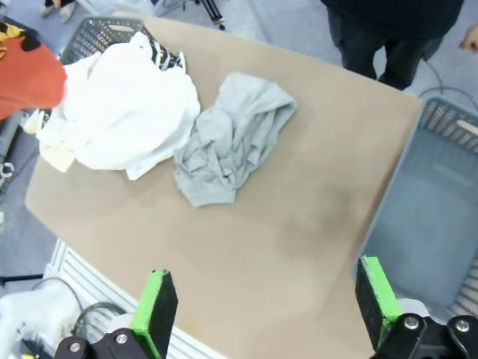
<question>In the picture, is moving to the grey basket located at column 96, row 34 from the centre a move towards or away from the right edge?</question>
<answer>away from</answer>
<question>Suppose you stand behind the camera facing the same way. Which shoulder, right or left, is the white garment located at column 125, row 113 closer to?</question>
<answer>left</answer>
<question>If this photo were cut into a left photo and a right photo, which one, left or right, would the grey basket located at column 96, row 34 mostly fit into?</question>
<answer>left</answer>
